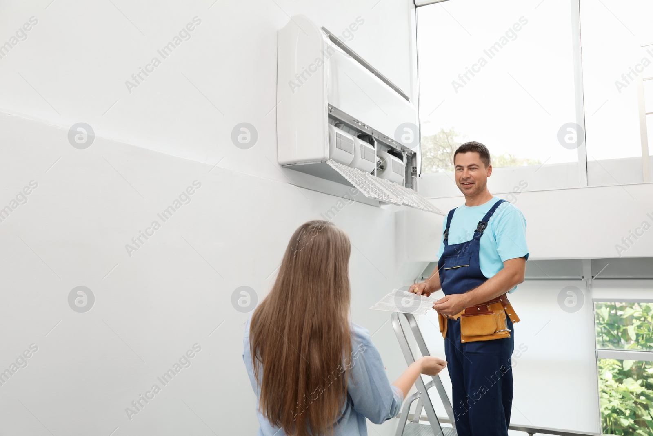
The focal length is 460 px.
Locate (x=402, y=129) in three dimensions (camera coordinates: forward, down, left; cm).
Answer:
(281, -54, -46)

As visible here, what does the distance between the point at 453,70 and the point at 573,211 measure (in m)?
1.49

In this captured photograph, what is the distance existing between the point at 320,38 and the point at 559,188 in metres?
1.81

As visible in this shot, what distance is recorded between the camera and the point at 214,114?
62.8 inches

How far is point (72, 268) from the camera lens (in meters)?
1.08

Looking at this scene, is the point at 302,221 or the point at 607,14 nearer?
the point at 302,221

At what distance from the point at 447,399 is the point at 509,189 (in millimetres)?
1880

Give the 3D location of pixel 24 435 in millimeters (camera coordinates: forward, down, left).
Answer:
(964, 452, 628)

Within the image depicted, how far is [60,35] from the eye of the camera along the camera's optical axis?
1106 millimetres

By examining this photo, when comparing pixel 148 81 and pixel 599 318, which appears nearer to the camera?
pixel 148 81

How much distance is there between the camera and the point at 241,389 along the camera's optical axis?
164 centimetres

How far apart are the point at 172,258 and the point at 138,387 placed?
1.18 feet

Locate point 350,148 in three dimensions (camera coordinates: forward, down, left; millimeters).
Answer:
(2104, -315, -110)

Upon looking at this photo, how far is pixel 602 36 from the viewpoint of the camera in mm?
3166

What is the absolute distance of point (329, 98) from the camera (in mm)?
1969

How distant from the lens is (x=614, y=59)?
312 cm

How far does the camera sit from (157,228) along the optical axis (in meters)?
1.32

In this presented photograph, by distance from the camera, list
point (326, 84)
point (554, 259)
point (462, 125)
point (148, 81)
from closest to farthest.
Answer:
point (148, 81) < point (326, 84) < point (554, 259) < point (462, 125)

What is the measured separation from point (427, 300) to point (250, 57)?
114 centimetres

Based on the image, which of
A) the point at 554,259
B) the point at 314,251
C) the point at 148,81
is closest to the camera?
the point at 314,251

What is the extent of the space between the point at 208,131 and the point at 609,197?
2299mm

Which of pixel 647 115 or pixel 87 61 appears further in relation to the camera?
pixel 647 115

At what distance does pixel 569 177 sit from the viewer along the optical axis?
125 inches
